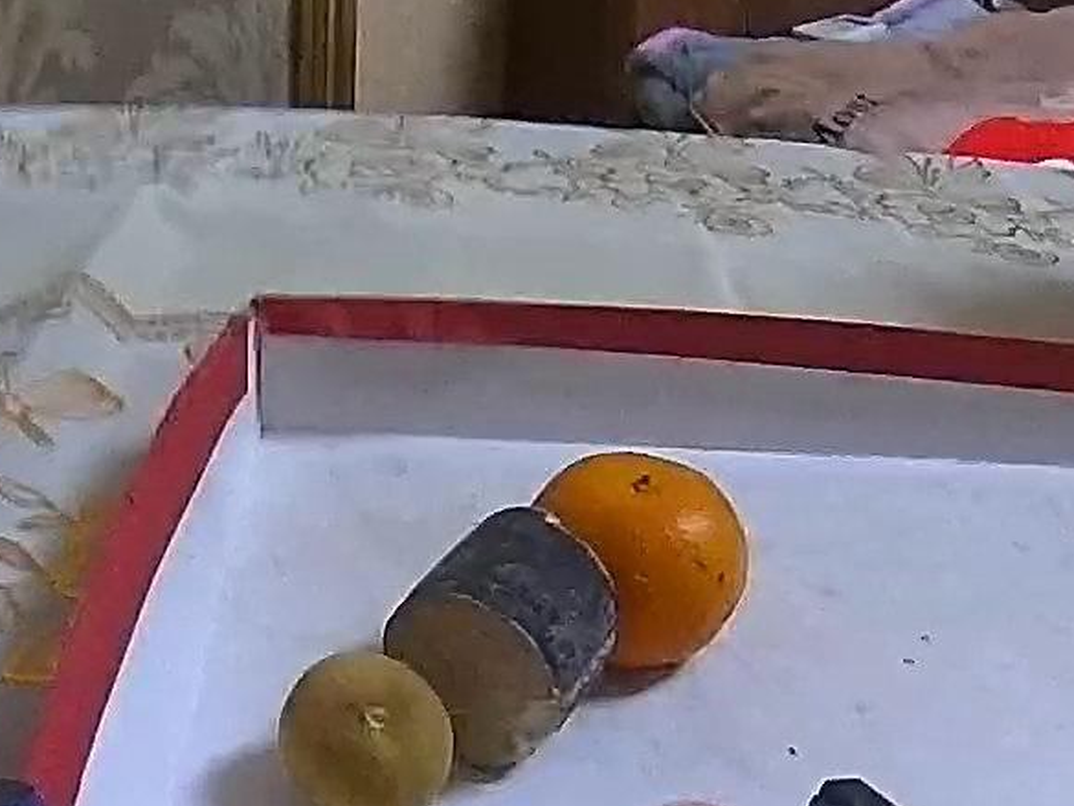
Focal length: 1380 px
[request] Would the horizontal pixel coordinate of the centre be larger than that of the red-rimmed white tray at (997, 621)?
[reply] no
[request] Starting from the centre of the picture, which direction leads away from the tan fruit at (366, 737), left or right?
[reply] right
